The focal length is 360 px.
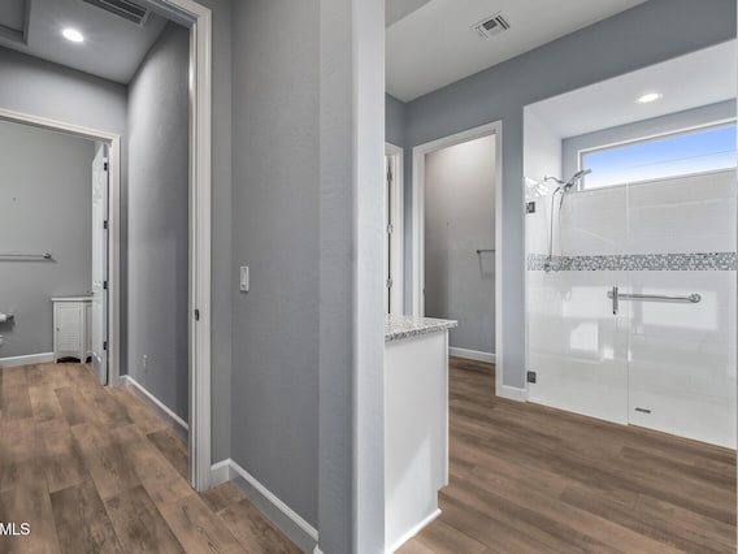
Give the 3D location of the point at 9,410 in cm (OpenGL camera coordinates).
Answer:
(-273, -101, -259)

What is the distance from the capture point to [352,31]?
1119 mm

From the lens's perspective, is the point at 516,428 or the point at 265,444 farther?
the point at 516,428

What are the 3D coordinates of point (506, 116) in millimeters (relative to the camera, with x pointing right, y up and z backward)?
(1176, 1386, -3145)

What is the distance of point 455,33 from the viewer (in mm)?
2799

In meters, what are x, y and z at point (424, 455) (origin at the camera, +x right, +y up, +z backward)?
(0.23, -0.77, -1.55)

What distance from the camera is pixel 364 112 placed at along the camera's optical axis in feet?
3.75

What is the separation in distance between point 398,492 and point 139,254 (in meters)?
2.73

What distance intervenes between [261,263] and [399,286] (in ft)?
7.92

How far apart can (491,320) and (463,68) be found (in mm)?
2782

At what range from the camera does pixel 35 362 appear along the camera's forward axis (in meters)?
3.89

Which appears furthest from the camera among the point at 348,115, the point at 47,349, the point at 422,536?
the point at 47,349

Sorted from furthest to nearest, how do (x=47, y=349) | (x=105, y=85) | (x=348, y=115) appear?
1. (x=47, y=349)
2. (x=105, y=85)
3. (x=348, y=115)

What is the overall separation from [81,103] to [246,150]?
2.49 m

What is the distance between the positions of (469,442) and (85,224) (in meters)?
4.95

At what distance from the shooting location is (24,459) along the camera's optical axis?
1934 mm

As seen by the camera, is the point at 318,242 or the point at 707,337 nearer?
the point at 318,242

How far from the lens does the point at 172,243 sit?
2407 millimetres

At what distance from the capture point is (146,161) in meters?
2.79

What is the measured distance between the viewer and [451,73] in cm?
336

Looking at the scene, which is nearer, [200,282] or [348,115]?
[348,115]

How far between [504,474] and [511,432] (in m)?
0.58

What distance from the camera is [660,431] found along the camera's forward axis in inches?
103
